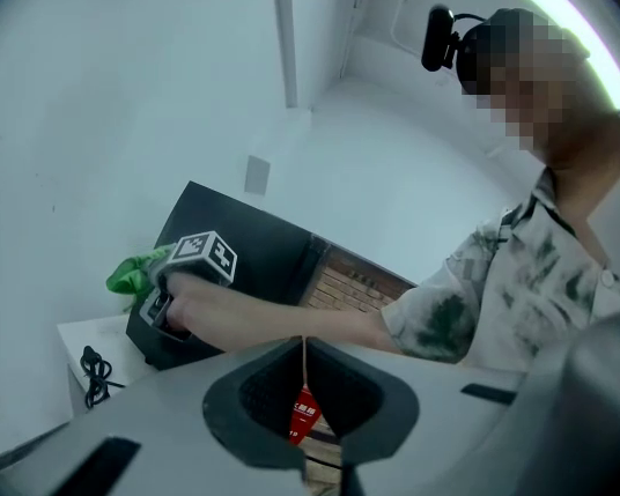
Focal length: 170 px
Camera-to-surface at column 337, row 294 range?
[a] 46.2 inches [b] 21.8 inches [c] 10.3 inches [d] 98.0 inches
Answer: [a] 46.2 inches
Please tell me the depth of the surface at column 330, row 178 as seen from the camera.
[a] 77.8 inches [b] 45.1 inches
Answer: [b] 45.1 inches
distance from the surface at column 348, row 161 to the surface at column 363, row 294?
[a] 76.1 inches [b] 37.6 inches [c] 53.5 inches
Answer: [b] 37.6 inches
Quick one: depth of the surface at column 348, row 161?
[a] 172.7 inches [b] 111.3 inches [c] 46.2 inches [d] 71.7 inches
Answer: [c] 46.2 inches
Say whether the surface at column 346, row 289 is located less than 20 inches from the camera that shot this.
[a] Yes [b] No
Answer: [b] No
